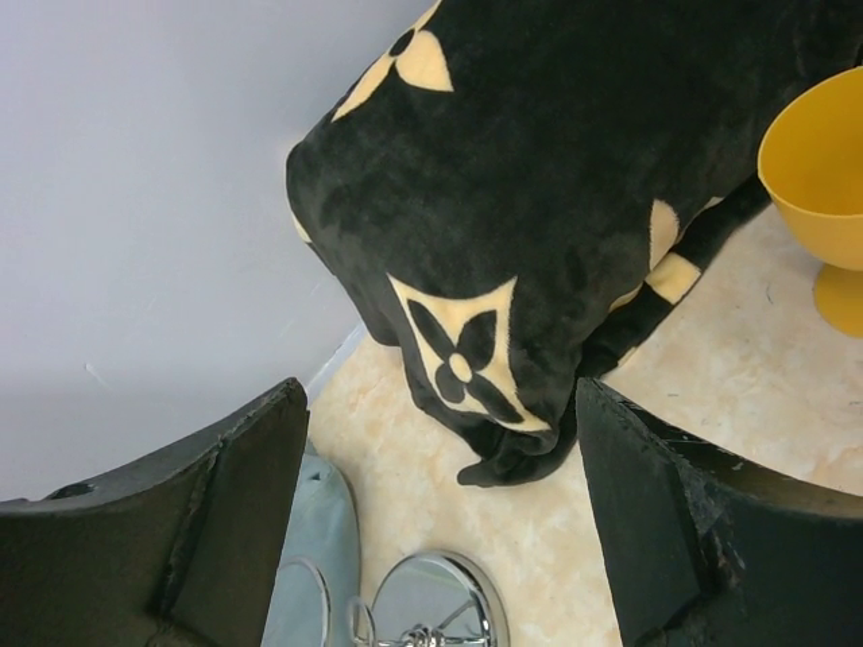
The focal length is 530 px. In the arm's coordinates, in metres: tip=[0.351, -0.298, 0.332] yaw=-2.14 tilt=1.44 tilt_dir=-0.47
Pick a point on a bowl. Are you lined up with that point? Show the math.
Bowl: at (811, 154)
Spot straight below the gripper: (732, 534)
Offset right in the image ~ 0.118 m
Offset up in the image ~ 0.161 m
Image right, in the arm's axes = (cos(yaw), sin(yaw)) = (cos(-2.14), sin(-2.14)) = (-0.539, -0.842)
Image up, in the arm's axes = (-sin(yaw), cos(yaw)) = (0.842, -0.539)
Move = offset right * image right + offset up * image up = 0.118 * (-0.539, -0.842) + 0.161 * (0.842, -0.539) = (0.072, -0.186) m
Goal = tip + move = (0.351, -0.298) + (0.072, -0.186) = (0.423, -0.484) m
Distance to move = sqrt(0.072**2 + (-0.186)**2) = 0.199 m
Lined up (within 0.02 m)? 0.199 >= 0.02, so no
